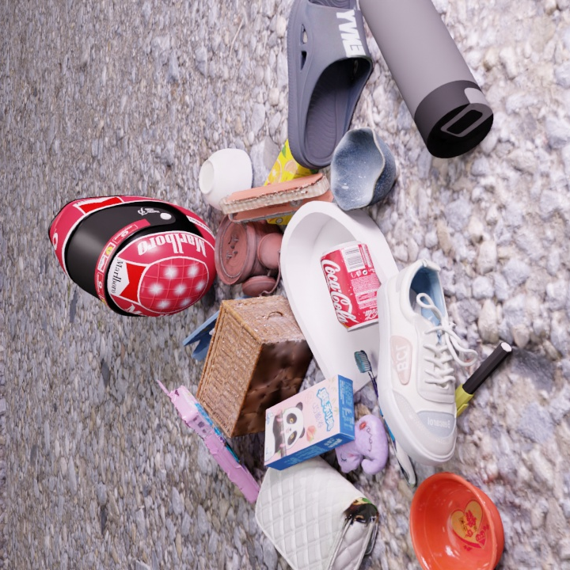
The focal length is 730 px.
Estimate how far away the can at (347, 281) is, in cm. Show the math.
Endpoints: (341, 243), (366, 325)
Physical size ≈ 10.7 cm
Apparent size = sqrt((366 - 341)^2 + (325 - 243)^2) = 86 px
Distance from the camera = focal length * physical size / apparent size = 730 * 10.7 / 86 = 90.8 cm
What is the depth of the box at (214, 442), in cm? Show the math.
Endpoints: (163, 384), (251, 503)
Physical size ≈ 23.7 cm
Apparent size = sqrt((251 - 163)^2 + (503 - 384)^2) = 148 px
Distance from the camera = focal length * physical size / apparent size = 730 * 23.7 / 148 = 116.9 cm
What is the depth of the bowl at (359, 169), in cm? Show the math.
Endpoints: (363, 127), (363, 208)
Physical size ≈ 10.6 cm
Apparent size = 208 - 127 = 81 px
Distance from the camera = focal length * physical size / apparent size = 730 * 10.6 / 81 = 95.5 cm
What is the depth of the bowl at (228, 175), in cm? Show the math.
Endpoints: (219, 149), (219, 210)
Physical size ≈ 10.6 cm
Apparent size = 210 - 149 = 61 px
Distance from the camera = focal length * physical size / apparent size = 730 * 10.6 / 61 = 126.9 cm
